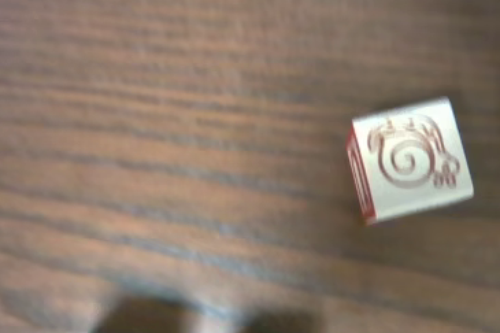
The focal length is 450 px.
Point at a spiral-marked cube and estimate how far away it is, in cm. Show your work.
Position in the image: (410, 161)
Edges: (394, 108), (420, 210)
Size in pixels = √((420 - 394)² + (210 - 108)²) = 105 px
Physical size ≈ 3.2 cm
Distance from the camera = focal length · physical size / size in pixels = 450 · 3.2 / 105 = 13.7 cm
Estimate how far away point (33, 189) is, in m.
0.17
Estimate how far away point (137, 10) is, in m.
0.17
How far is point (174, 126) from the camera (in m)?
0.17
